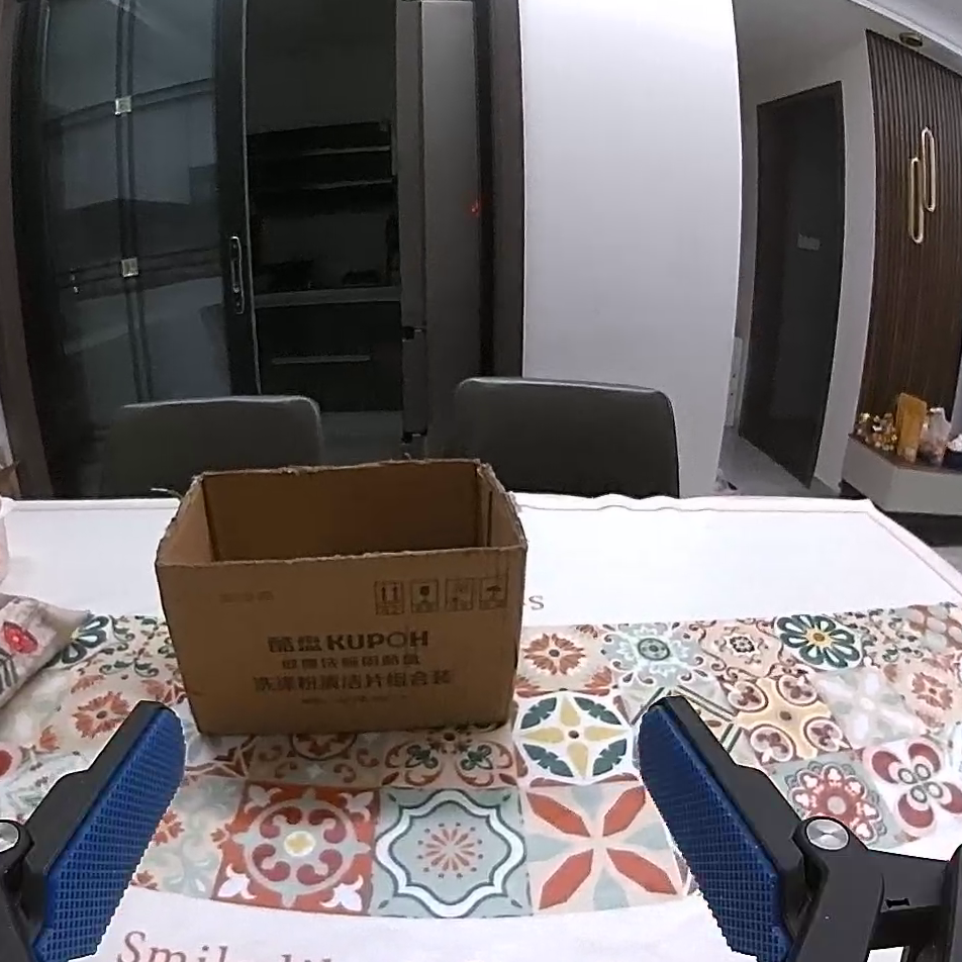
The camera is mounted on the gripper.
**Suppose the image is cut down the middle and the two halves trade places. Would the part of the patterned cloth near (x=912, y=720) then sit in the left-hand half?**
Yes.

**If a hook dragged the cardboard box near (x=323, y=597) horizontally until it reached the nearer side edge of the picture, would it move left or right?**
Left.

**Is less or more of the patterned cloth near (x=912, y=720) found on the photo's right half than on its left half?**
More.

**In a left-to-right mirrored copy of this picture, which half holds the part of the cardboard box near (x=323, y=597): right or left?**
Right.

